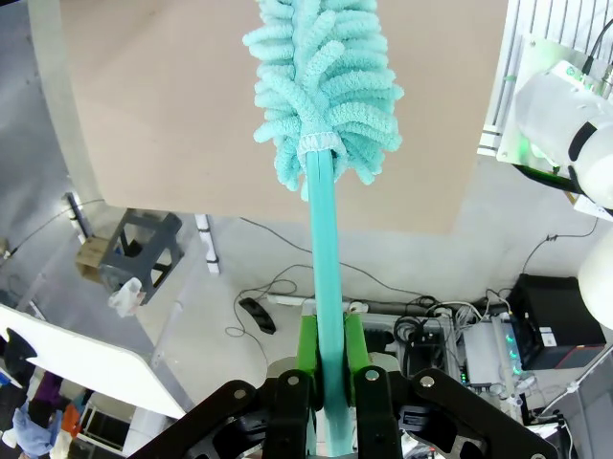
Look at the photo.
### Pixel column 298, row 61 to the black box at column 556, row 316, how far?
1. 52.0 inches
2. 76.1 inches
2.

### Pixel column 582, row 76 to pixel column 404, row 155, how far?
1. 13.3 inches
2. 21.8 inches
1.

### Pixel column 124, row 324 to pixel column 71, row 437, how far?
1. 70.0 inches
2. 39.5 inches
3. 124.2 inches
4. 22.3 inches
3.

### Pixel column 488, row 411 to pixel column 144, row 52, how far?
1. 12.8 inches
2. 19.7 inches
2.

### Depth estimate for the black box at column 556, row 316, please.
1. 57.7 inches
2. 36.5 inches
1.

